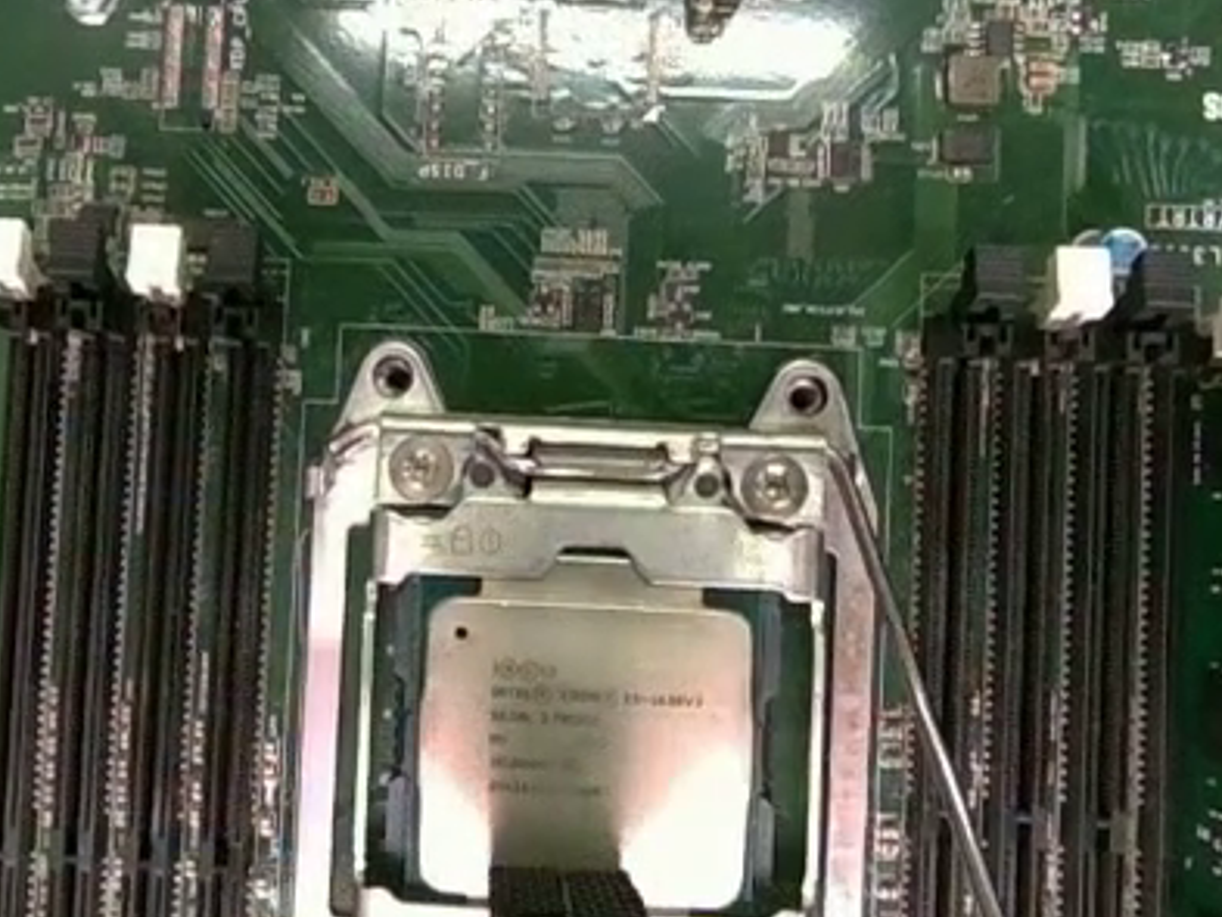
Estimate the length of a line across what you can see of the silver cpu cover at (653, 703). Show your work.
Real size ≈ 7.6 cm
Endpoints: (301, 687), (873, 713)
Size in the image = √((873 − 301)² + (713 − 687)²) = 573 px
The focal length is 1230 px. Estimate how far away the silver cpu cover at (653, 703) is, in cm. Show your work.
Depth = focal length × real size / size in the image = 1230 × 7.6 / 573 = 16.3 cm
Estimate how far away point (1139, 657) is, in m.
0.159
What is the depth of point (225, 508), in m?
0.167
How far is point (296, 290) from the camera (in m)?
0.171
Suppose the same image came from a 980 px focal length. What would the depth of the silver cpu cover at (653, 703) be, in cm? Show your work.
Depth = focal length × real size / size in the image = 980 × 7.6 / 573 = 13.0 cm
